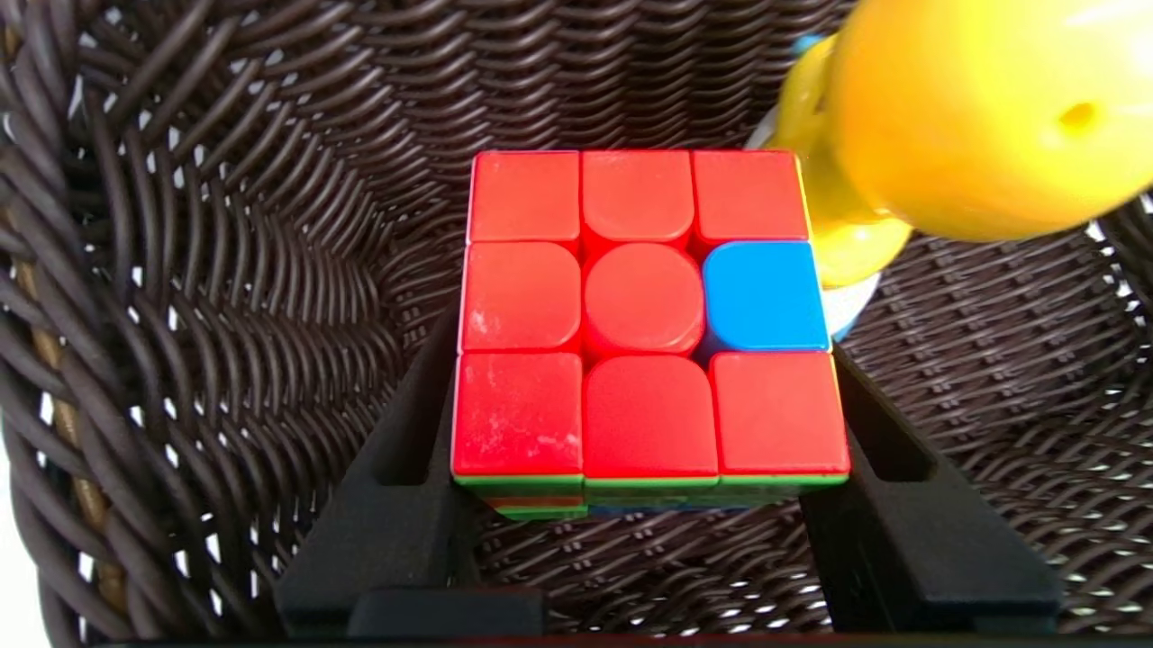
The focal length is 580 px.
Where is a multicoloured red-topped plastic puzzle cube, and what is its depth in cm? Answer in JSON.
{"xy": [650, 401], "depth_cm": 8.6}
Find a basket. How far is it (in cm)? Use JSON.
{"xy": [246, 136], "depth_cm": 11.5}
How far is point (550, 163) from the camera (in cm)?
10.0
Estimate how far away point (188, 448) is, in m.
0.09
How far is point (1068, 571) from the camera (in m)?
0.13
